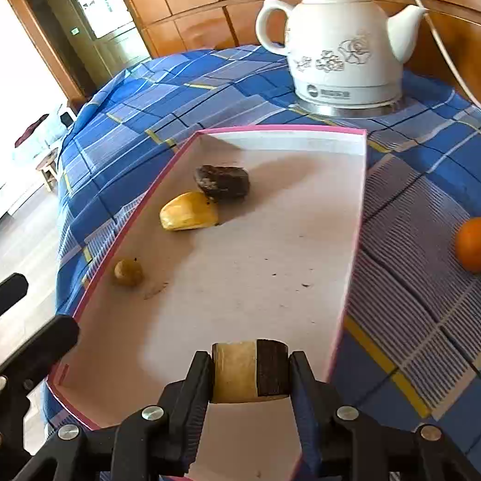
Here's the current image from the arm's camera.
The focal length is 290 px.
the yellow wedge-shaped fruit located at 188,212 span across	3 cm
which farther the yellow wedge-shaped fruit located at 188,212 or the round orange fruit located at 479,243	the yellow wedge-shaped fruit
